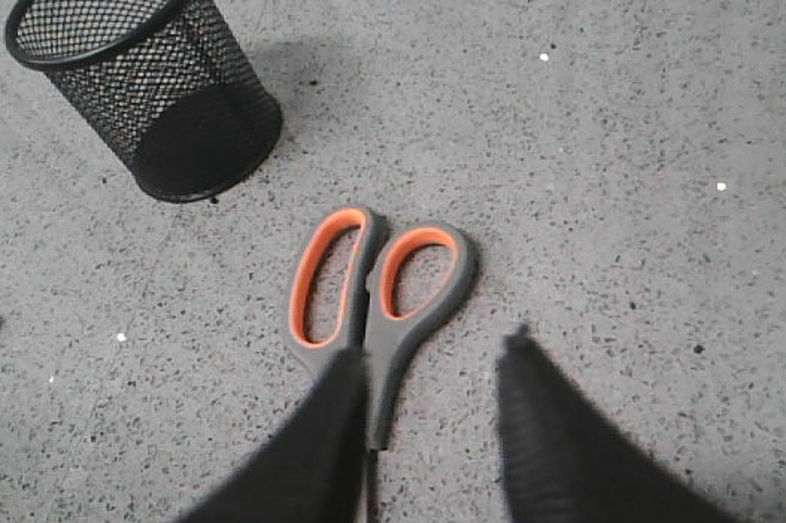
1. Estimate the straight-line distance from the gripper tips to the scissors.
(a) 76 millimetres
(b) 165 millimetres
(b) 165 millimetres
